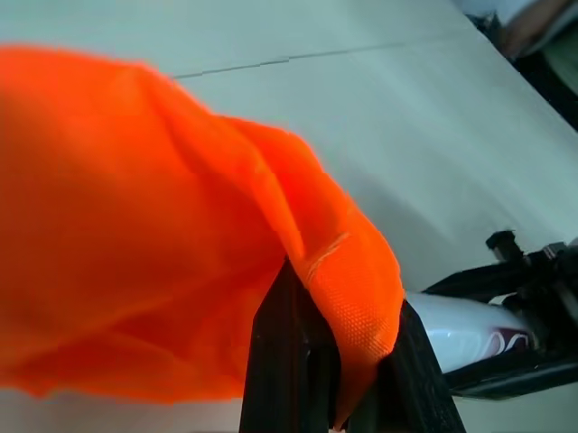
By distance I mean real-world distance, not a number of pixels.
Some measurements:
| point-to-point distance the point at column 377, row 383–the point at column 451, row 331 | 8.2 cm |
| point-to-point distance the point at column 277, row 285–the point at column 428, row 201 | 25.8 cm |
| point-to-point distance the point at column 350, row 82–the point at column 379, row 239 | 30.4 cm |
